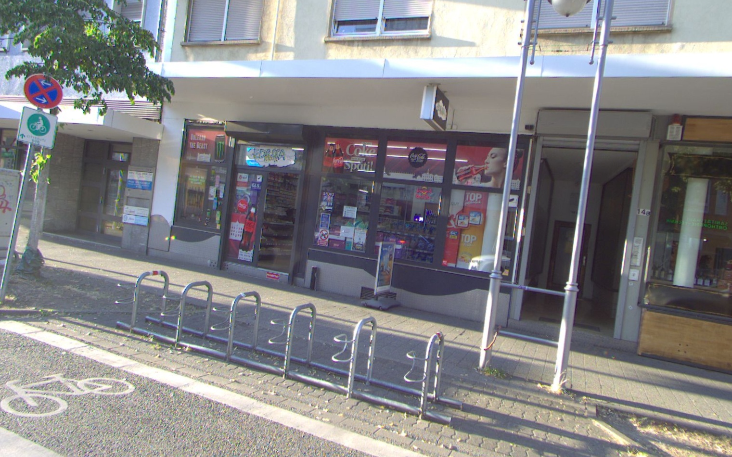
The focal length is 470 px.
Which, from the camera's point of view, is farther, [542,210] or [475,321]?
[542,210]

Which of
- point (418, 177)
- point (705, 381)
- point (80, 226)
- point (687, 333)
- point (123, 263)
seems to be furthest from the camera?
point (80, 226)

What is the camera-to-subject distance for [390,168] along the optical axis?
9163mm

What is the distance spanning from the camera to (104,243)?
41.9ft

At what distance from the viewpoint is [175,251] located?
11.4 m

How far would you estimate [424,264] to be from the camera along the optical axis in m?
10.1

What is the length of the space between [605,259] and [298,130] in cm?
866

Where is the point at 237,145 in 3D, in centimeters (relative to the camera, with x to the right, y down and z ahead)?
(-290, -178, 1076)

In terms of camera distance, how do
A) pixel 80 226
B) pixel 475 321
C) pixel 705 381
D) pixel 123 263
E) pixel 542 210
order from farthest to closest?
pixel 80 226, pixel 542 210, pixel 123 263, pixel 475 321, pixel 705 381

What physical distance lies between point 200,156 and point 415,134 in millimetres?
5262

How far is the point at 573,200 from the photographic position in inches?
506

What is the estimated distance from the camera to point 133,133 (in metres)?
11.0

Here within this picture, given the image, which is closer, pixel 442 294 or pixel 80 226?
pixel 442 294

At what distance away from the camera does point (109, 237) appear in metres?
13.6

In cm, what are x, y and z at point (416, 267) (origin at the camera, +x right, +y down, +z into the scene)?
(94, 71, 889)

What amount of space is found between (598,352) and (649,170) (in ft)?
9.41

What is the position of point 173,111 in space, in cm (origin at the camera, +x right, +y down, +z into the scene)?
(-463, -271, 1155)

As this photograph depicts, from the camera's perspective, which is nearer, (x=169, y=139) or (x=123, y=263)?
(x=123, y=263)

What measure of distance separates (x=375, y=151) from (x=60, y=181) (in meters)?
9.80

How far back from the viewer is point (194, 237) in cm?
1115

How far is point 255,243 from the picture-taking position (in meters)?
10.5

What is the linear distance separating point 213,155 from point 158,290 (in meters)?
4.05

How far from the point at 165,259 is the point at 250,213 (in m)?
2.62
